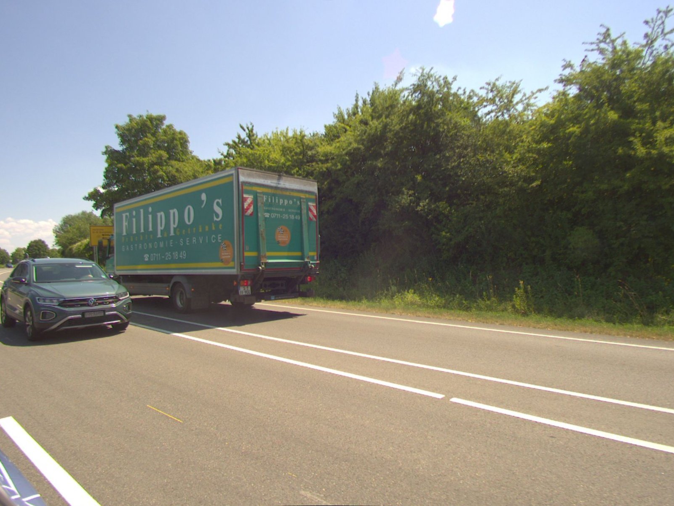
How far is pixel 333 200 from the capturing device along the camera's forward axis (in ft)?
33.4

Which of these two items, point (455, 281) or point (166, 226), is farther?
point (455, 281)

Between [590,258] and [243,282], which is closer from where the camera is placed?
[243,282]

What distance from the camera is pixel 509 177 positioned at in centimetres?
1388

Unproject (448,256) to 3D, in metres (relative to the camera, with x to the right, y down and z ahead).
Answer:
(3.83, 0.10, 14.48)

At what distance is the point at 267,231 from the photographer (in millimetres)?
8853

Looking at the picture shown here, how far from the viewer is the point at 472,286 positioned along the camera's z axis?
13.4 meters

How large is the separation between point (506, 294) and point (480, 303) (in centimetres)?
78

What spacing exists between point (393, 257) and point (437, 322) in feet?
23.7

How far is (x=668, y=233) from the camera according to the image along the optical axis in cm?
1122

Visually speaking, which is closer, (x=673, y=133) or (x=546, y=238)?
(x=673, y=133)

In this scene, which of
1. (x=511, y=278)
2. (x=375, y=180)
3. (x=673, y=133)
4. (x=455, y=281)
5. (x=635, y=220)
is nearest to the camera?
(x=673, y=133)

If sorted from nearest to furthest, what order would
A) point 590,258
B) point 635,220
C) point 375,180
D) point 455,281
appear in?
point 635,220 → point 590,258 → point 455,281 → point 375,180

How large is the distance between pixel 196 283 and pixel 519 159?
10646 mm

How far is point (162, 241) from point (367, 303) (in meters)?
6.66

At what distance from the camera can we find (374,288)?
15460 mm

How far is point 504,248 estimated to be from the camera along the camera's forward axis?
44.7 feet

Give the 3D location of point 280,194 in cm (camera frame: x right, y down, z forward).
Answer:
(-119, -121, 888)

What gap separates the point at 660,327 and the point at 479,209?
20.8 feet

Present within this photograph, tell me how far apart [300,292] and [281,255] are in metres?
1.29

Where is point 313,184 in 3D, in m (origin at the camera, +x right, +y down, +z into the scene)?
(-0.54, -1.53, 9.73)

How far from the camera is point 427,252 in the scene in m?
16.5

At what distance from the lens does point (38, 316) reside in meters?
8.73
